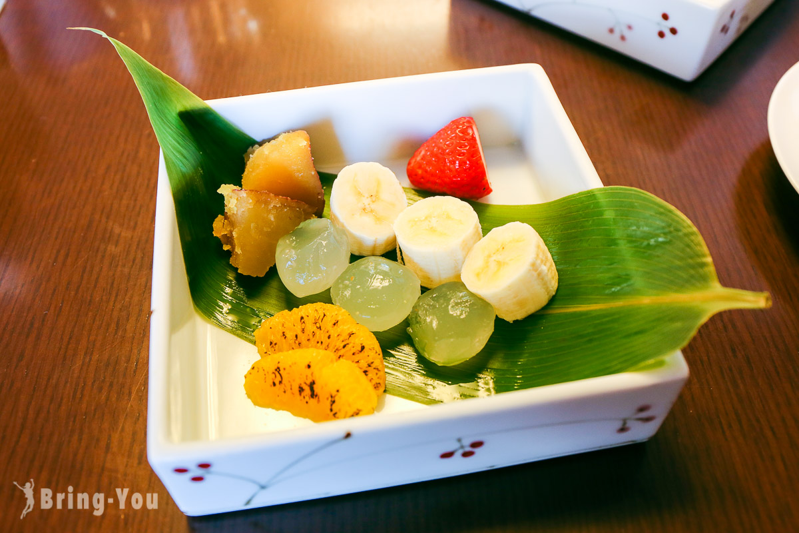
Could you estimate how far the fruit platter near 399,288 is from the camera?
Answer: Its depth is about 25.7 cm.
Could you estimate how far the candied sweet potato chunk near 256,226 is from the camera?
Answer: Its depth is about 27.3 cm.
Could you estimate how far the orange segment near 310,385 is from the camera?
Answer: Its depth is about 22.9 cm.
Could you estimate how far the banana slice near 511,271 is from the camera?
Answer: Its depth is about 24.8 cm.
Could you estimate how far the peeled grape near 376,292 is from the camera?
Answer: Its depth is about 25.5 cm.
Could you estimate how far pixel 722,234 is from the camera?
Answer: Its depth is about 29.7 cm.
